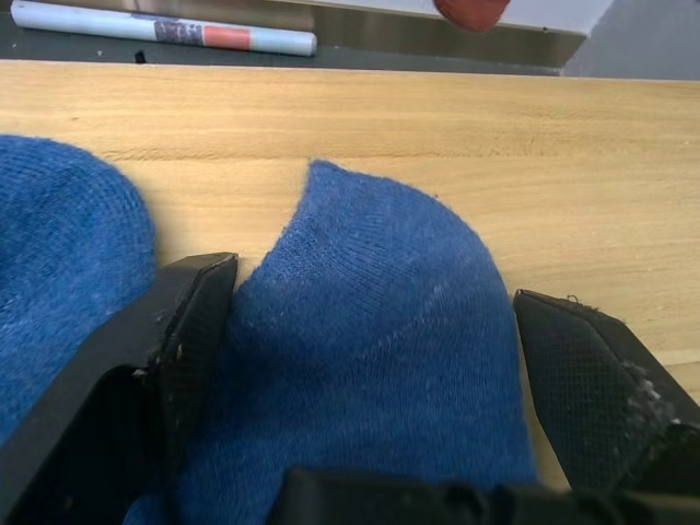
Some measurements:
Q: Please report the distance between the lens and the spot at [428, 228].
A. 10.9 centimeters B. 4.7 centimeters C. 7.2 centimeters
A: A
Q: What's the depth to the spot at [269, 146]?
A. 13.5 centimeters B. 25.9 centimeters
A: A
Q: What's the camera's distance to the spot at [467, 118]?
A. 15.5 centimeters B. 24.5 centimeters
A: A
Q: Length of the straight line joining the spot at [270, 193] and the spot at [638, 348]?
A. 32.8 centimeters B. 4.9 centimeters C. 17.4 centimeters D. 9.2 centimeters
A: D
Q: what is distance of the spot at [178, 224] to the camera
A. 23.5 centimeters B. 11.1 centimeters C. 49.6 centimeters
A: B
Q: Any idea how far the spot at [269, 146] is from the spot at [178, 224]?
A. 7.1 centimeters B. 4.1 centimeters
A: B
